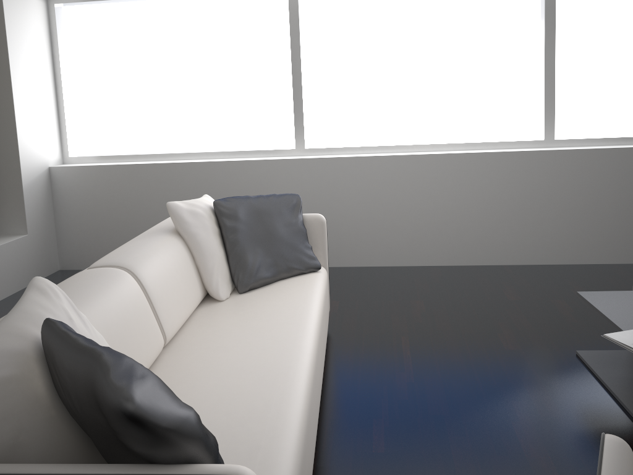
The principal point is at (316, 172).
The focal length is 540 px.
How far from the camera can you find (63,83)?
4.60m

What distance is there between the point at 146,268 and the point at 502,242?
2.90 m

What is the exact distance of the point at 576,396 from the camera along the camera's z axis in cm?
229

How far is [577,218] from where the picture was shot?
4058 mm

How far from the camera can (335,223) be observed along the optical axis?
14.0 feet

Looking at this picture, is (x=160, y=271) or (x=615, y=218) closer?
(x=160, y=271)

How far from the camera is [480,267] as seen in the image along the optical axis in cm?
412

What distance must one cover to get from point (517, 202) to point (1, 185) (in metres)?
3.91

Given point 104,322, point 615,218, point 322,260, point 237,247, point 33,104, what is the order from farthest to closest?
1. point 33,104
2. point 615,218
3. point 322,260
4. point 237,247
5. point 104,322

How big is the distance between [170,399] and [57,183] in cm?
401

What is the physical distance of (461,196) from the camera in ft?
13.6

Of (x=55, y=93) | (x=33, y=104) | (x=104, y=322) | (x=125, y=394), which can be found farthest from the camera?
(x=55, y=93)

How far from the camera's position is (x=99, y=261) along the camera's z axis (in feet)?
6.91

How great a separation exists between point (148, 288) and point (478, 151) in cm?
289

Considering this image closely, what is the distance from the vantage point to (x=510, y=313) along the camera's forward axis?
321 cm

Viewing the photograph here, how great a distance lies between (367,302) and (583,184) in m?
1.88

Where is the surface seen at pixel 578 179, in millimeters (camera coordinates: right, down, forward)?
(1941, 51, 4025)

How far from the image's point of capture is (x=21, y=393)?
1155 mm

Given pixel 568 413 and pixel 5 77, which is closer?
pixel 568 413

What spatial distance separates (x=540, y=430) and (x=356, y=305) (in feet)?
4.98

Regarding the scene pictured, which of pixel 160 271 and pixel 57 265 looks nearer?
pixel 160 271

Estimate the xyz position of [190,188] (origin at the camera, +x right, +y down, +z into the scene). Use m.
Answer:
(-1.01, 0.13, 4.36)

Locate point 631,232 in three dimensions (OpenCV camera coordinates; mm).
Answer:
(2331, 449, 4029)
